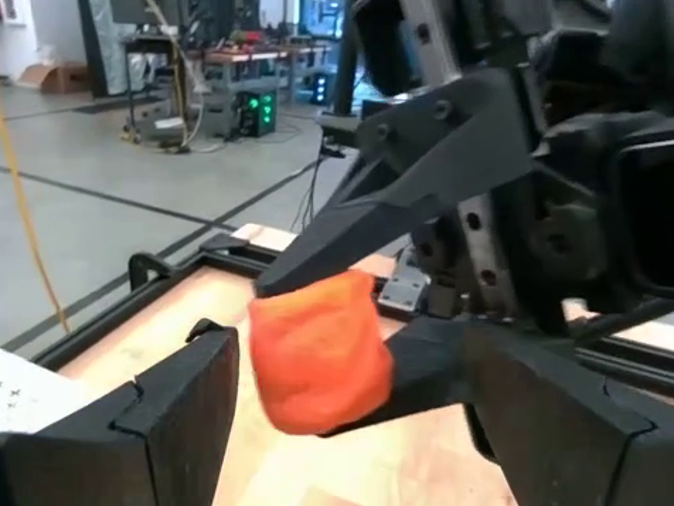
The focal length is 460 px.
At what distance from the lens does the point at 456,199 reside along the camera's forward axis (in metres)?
0.123

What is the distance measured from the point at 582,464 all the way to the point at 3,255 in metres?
2.937

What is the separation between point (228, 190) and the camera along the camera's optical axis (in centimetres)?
355.9

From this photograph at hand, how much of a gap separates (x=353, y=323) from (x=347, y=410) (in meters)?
0.021

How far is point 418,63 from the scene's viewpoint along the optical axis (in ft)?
0.482

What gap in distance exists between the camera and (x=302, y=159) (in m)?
4.510

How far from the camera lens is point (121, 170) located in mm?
3734

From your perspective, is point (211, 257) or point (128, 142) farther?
point (128, 142)

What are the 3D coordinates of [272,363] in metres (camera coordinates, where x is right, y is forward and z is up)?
(-0.015, 0.102, -0.025)

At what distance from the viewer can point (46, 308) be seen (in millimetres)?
1990

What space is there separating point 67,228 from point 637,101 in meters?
3.109

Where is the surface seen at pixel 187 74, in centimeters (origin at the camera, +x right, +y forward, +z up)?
(-153.8, 461.6, 183.4)

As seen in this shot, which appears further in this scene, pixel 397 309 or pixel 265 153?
pixel 265 153

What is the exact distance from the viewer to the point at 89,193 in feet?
10.632

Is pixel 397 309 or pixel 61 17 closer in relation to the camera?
pixel 397 309

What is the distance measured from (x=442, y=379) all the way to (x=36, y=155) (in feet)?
15.542

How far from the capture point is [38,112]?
5079mm

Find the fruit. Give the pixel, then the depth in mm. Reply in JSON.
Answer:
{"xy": [317, 352], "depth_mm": 101}
